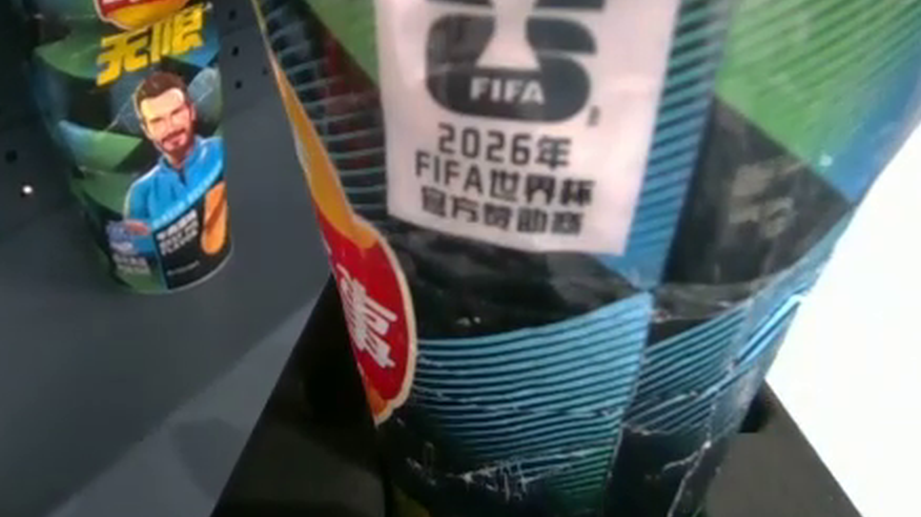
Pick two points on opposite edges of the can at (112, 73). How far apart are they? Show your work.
Actual size ≈ 7.0 cm
Opposite edges: (33, 87), (218, 56)
Apparent size = √((218 − 33)² + (87 − 56)²) = 188 px
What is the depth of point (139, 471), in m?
0.276
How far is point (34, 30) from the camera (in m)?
0.238
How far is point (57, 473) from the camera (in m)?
0.269
